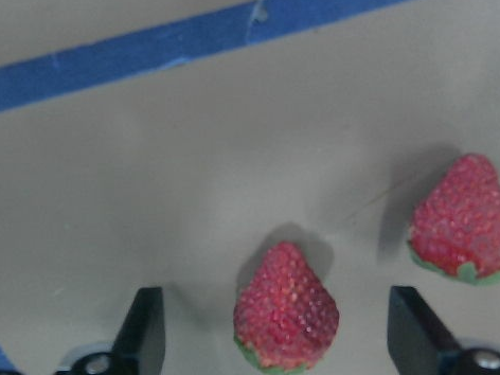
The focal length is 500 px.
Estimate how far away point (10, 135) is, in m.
0.114
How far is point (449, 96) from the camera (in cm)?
13.5
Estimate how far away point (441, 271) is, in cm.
13.9
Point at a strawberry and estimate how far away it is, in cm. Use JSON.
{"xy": [286, 316], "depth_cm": 13.7}
